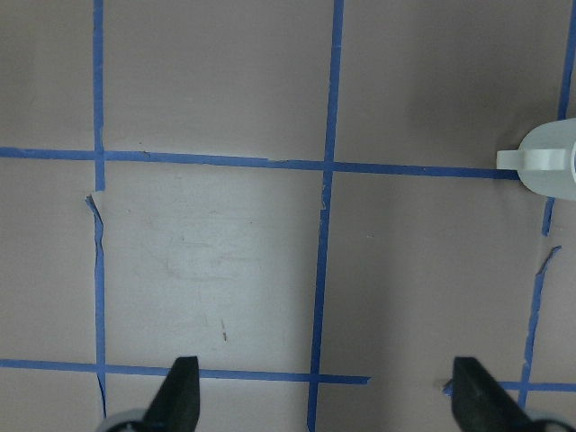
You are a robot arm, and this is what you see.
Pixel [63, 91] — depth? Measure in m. Roughly 0.43 m.
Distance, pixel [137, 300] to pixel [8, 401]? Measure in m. About 0.20 m apart.
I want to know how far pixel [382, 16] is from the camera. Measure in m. That's 0.42 m.
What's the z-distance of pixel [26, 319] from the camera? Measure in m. About 0.46 m.
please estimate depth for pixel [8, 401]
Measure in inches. Close to 19 in.
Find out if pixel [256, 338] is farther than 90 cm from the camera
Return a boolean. false
